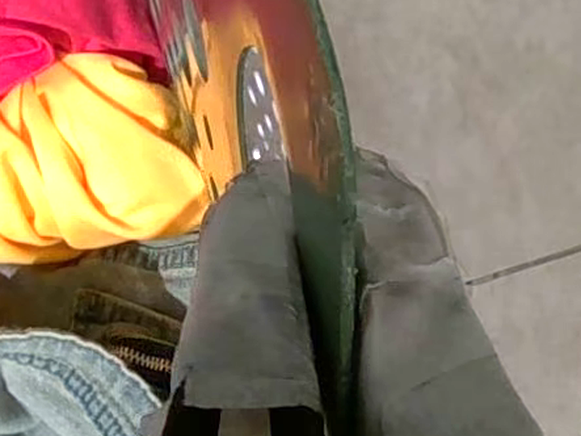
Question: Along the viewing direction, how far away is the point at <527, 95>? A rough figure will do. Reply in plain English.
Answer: That's 45 centimetres.

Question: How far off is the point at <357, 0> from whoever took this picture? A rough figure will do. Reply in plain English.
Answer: Close to 44 centimetres.

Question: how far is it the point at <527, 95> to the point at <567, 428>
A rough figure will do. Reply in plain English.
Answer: Approximately 19 centimetres.

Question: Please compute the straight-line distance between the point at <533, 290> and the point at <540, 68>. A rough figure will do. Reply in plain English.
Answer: ~12 centimetres

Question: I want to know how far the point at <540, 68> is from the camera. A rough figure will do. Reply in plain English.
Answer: The depth is 45 centimetres.

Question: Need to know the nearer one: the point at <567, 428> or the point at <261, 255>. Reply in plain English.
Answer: The point at <261, 255> is closer.

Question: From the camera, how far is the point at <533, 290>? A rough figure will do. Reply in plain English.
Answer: Looks like 47 centimetres.

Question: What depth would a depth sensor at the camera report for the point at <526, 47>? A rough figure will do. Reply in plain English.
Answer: About 45 centimetres.

